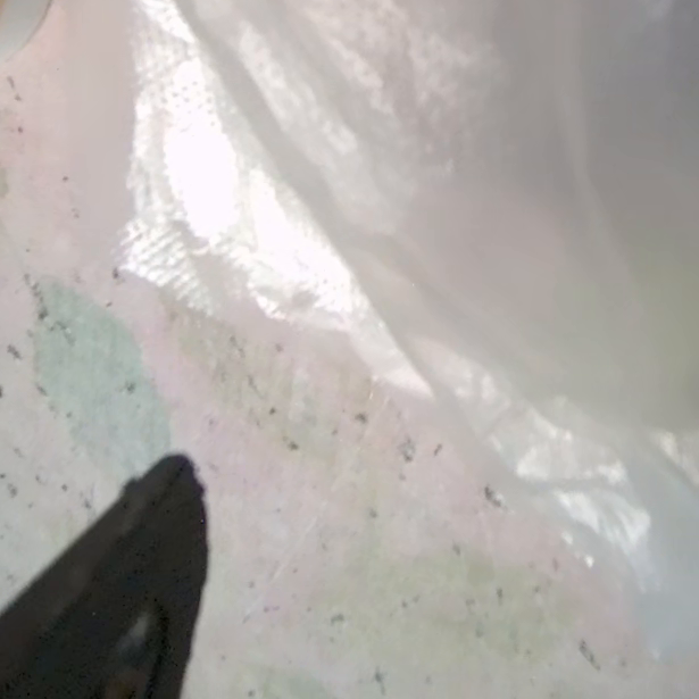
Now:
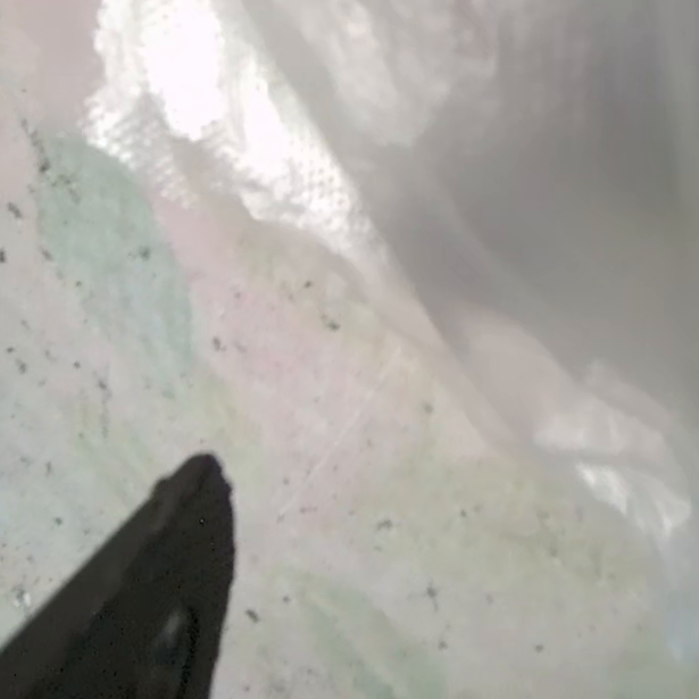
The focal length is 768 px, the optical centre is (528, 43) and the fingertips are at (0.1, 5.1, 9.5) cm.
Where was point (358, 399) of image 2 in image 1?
[314, 508]
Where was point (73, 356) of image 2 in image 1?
[61, 480]
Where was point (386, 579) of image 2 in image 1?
[339, 668]
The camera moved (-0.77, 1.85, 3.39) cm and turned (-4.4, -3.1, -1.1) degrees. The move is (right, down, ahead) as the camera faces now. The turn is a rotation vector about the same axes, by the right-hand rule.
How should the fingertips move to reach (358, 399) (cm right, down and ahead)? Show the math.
Same point in image 1: (314, 508)
Lens distortion: small, but non-square pixels can throw off triangulation
Depth ≈ 12.6 cm
Right of the camera ≈ -2.8 cm
Down from the camera ≈ 5.4 cm
From the fingertips = (right, down, depth) - fingertips = (-2.8, 5.4, 12.6) - (0.1, 5.1, 9.5) = (-2.9, 0.3, 3.1) cm
Between the fingers? no
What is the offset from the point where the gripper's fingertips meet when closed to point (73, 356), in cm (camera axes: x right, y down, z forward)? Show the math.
Same point in image 1: (61, 480)
Lens distortion: small
Without the rotation = (61, 480) rotated by (4.4, 3.1, 1.1) degrees = (125, 386)
Shift in x = 125 - 73 = 52 px
Pixels from centre = 125 - 528 = -403 px
Depth = (focal length · move right - pixels from centre · move ahead) / shift = (768 · (-0.77) - (-403) · 3.39) / 52 = (-591.36 - (-1366.17)) / 52 = 774.81 / 52 = 14.9 cm
Right of the camera ≈ -8.8 cm
Down from the camera ≈ 5.7 cm
From the fingertips = (right, down, depth) - fingertips = (-8.8, 5.7, 14.9) - (0.1, 5.1, 9.5) = (-8.9, 0.6, 5.4) cm
Between the fingers? no
